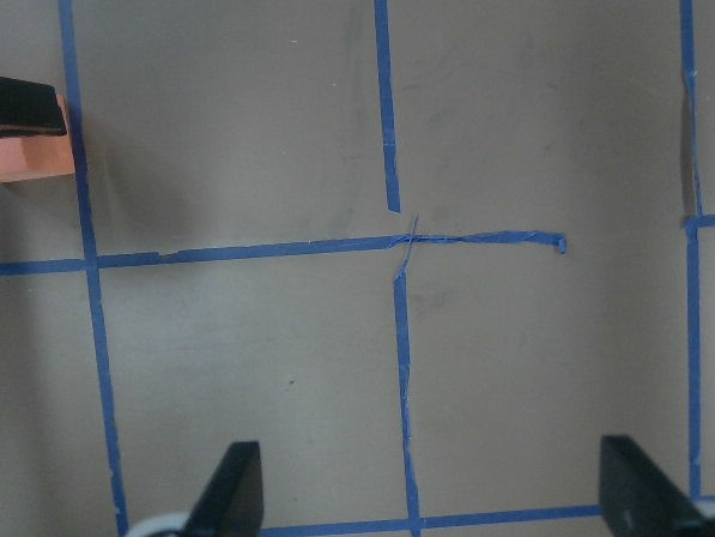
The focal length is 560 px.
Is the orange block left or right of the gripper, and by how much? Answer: Just about 25.9 centimetres left.
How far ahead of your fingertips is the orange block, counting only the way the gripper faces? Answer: Estimated 24.2 centimetres.
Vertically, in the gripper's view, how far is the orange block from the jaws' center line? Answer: 10.0 centimetres up.
